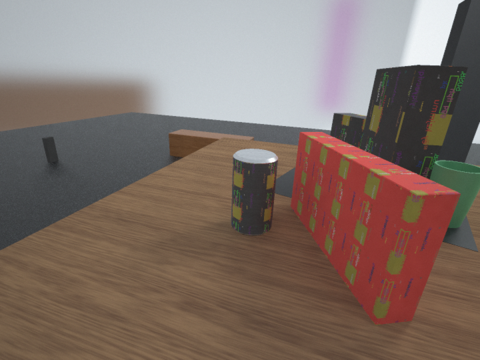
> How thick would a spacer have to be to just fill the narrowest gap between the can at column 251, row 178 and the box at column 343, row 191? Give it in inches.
approximately 2.2 in
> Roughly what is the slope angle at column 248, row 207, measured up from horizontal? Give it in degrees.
approximately 90°
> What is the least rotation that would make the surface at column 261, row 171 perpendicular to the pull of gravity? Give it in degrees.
approximately 90°
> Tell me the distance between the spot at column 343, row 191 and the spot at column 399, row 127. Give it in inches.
approximately 10.0 in
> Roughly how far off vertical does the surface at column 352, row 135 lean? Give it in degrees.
approximately 0°
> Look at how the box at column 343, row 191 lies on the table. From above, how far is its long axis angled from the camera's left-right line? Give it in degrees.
approximately 81°
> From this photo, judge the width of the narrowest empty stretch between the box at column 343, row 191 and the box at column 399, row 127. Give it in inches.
approximately 5.8 in
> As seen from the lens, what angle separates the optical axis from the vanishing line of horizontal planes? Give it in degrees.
approximately 21°
